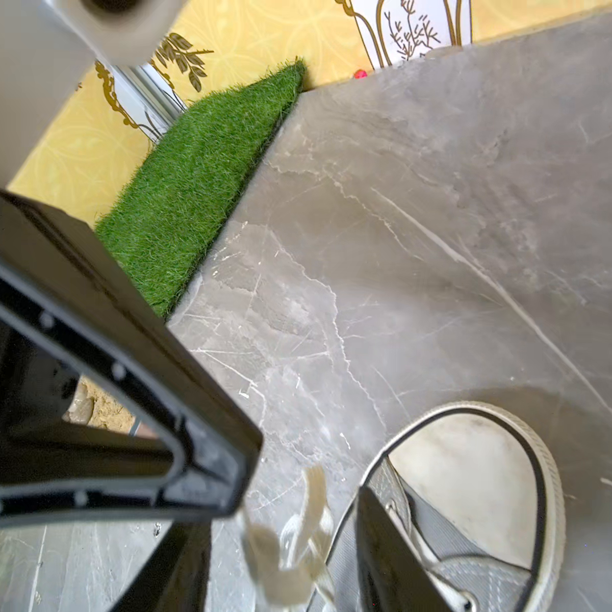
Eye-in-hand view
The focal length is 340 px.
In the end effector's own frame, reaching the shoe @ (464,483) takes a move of 8.7 cm right, 5.2 cm down and 4.8 cm forward.
